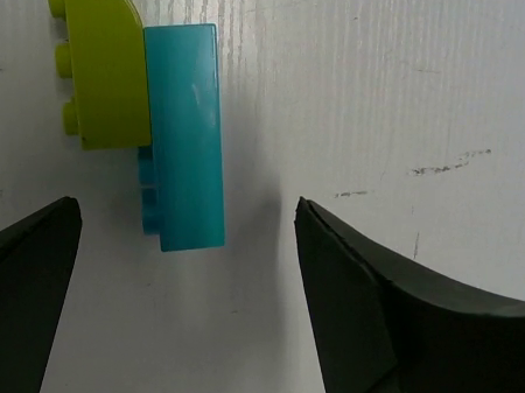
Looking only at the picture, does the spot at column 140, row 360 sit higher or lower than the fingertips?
lower

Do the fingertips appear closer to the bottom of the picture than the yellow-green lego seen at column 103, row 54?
yep

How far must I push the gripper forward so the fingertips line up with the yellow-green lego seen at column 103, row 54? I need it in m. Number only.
0.014

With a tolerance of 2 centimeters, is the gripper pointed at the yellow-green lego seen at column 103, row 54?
nope

